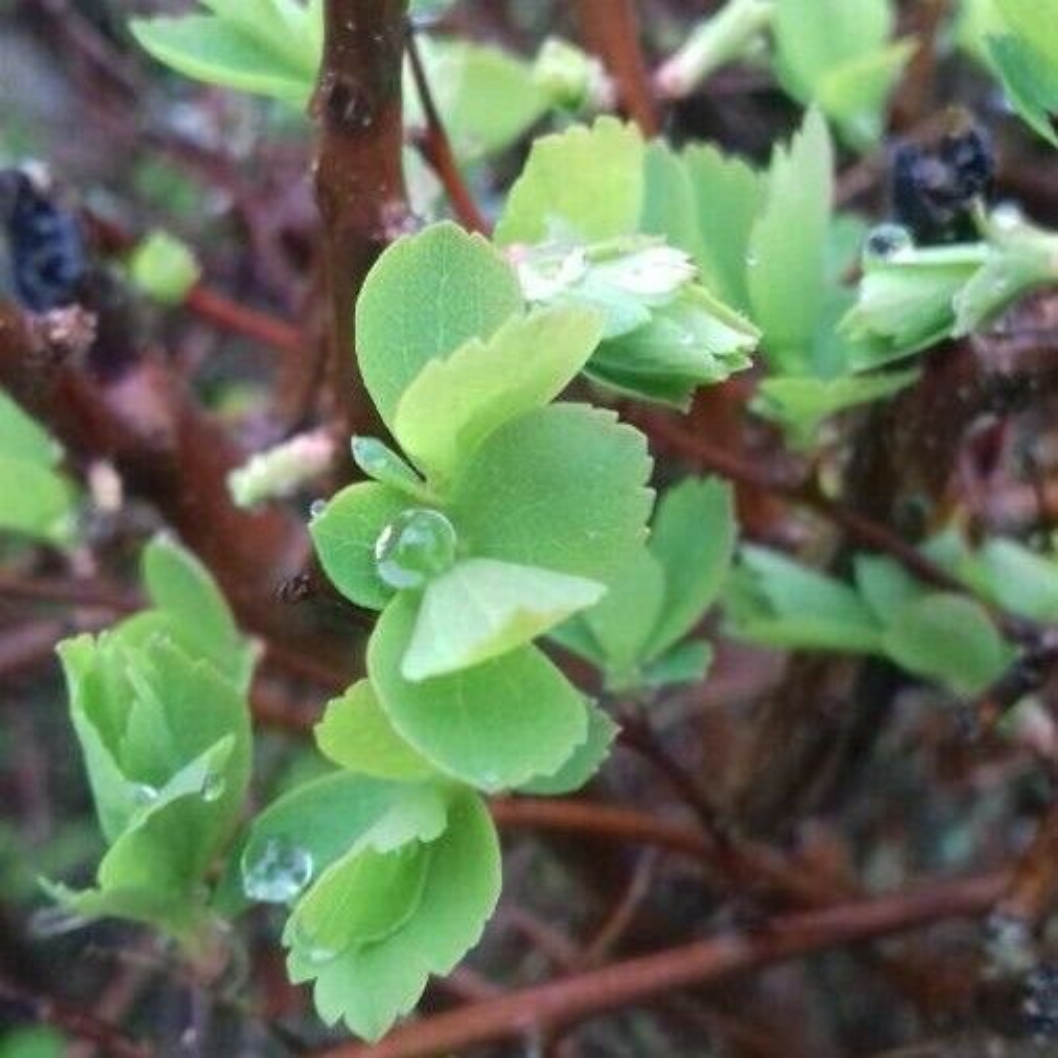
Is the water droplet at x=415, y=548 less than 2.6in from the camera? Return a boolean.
False
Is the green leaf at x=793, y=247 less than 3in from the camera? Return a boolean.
False
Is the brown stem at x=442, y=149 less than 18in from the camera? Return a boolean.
True
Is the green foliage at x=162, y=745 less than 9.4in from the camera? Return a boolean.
True
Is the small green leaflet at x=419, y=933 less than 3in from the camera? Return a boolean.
False
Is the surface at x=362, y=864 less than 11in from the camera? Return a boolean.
True
